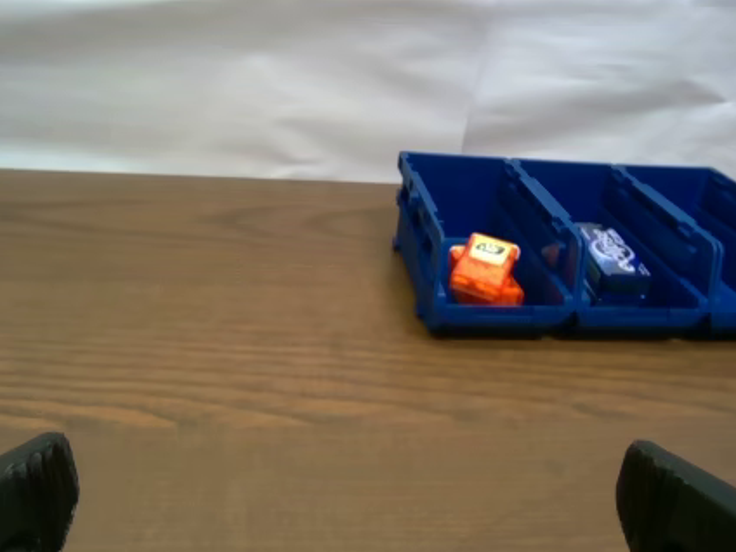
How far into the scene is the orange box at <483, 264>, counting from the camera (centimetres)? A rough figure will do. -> 40 cm.
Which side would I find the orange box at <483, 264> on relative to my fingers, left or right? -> Right.
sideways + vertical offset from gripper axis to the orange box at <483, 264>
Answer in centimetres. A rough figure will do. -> Right 9 cm, down 11 cm.
